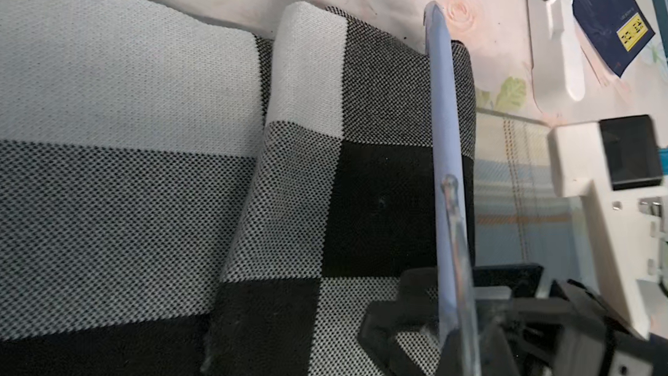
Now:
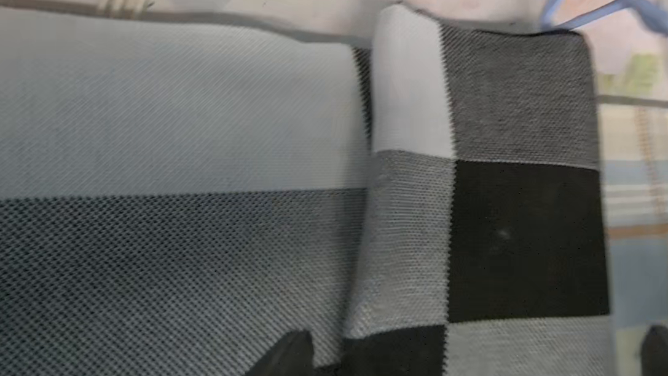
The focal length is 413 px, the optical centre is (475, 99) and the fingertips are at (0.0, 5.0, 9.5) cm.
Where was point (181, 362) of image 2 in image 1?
[47, 303]
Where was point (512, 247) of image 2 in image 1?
[387, 215]
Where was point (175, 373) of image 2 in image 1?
[39, 313]
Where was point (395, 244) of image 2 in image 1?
[278, 203]
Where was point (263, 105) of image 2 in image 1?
[160, 73]
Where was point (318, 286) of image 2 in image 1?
[199, 241]
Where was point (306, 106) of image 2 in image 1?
[204, 79]
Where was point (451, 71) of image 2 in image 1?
[350, 63]
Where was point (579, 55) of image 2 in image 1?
[464, 61]
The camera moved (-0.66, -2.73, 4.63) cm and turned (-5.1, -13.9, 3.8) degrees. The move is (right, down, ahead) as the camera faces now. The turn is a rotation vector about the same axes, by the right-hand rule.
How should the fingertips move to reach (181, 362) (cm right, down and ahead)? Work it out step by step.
Match in image 1: (47, 303)
Lens distortion: small
Corrected for the turn = (47, 303) rotated by (5.1, 13.9, -3.8) degrees = (236, 247)
Disparity in y = 247 - 362 = -115 px
Pixels from centre = 247 - 99 = 148 px
Depth = (focal length * move down - pixels from centre * move ahead) / disparity = (413 * (-2.73) - 148 * 4.63) / (-115) = (-1127.49 - 685.24) / (-115) = -1812.73 / (-115) = 15.8 cm
Right of the camera ≈ -11.3 cm
Down from the camera ≈ 9.4 cm
From the fingertips = (right, down, depth) - fingertips = (-11.3, 9.4, 15.8) - (0.0, 5.0, 9.5) = (-11.3, 4.4, 6.3) cm
Between the fingers? no
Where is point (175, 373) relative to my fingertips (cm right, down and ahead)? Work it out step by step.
Match in image 1: (39, 313)
Lens distortion: small
Corrected for the turn = (39, 313) rotated by (5.1, 13.9, -3.8) degrees = (231, 255)
Disparity in y = 255 - 373 = -118 px
Pixels from centre = 255 - 99 = 156 px
Depth = (focal length * move down - pixels from centre * move ahead) / disparity = (413 * (-2.73) - 156 * 4.63) / (-118) = (-1127.49 - 722.28) / (-118) = -1849.77 / (-118) = 15.7 cm
Right of the camera ≈ -11.4 cm
Down from the camera ≈ 9.7 cm
From the fingertips = (right, down, depth) - fingertips = (-11.4, 9.7, 15.7) - (0.0, 5.0, 9.5) = (-11.4, 4.7, 6.2) cm
Between the fingers? no
